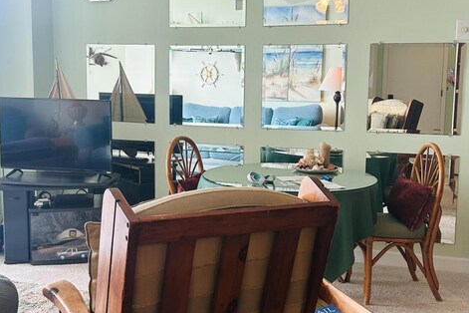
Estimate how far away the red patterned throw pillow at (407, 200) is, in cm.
379.5
